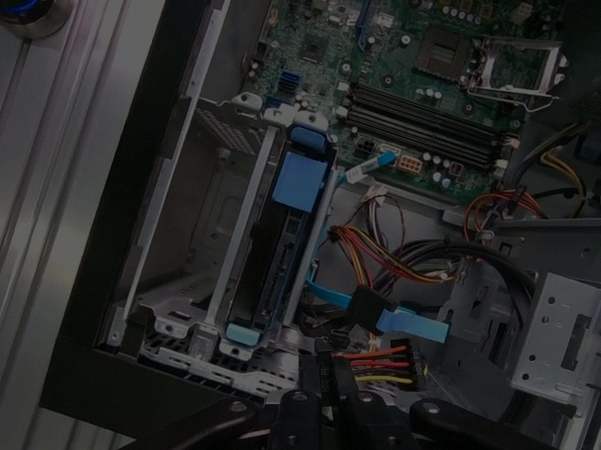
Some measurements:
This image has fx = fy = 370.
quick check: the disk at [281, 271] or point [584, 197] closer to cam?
The disk at [281, 271].
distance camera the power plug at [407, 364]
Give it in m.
0.18 metres.
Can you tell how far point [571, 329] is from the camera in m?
0.18 metres.
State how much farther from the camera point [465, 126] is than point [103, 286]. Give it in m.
0.15 metres.
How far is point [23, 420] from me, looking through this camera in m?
0.35 metres.
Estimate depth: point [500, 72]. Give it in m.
0.33 metres.
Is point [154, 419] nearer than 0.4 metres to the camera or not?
Yes.
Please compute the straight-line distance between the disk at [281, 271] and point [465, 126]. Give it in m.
0.23 metres.
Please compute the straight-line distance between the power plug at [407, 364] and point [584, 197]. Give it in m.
0.21 metres.
